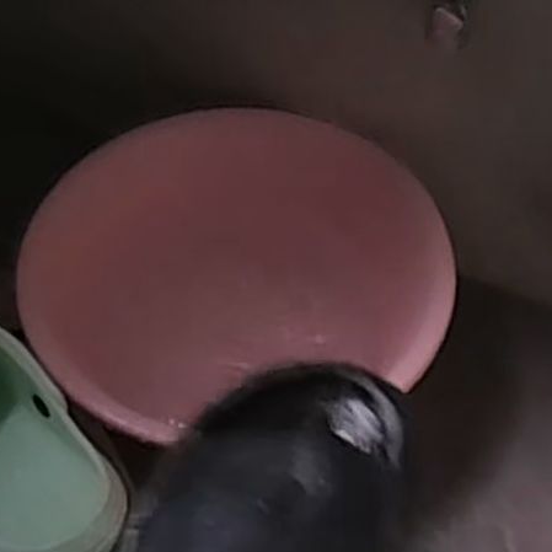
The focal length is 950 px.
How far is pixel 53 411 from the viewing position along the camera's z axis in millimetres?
539

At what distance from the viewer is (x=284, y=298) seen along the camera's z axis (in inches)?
30.81

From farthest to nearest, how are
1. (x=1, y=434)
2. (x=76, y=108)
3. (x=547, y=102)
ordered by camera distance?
(x=76, y=108)
(x=547, y=102)
(x=1, y=434)

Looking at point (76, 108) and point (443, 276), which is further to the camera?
point (76, 108)

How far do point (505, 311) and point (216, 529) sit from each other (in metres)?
0.477

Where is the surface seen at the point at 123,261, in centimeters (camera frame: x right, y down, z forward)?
(-12.0, -1.2, 75.8)

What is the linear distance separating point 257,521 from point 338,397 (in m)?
0.085

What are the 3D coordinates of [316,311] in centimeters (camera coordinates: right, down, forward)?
(3.4, 2.9, 78.0)

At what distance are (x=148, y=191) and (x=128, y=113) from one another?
0.150m

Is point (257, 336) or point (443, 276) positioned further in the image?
point (257, 336)

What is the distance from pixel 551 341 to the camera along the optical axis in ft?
2.539

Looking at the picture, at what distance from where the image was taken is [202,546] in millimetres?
354

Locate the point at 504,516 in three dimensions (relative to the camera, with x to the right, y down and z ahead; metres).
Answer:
(0.173, 0.182, 0.709)

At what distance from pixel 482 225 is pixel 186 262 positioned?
0.245m

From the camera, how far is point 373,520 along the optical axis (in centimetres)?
38.4

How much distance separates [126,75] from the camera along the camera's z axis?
0.880 metres

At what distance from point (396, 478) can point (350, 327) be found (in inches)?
14.44

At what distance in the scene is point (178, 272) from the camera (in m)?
0.772

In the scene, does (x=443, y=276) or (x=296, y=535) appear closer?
(x=296, y=535)

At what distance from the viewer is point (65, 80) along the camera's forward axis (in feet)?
2.913

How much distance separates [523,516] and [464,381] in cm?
11.5

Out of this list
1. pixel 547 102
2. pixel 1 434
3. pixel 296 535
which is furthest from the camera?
pixel 547 102

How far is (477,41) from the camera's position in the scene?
66.0 cm
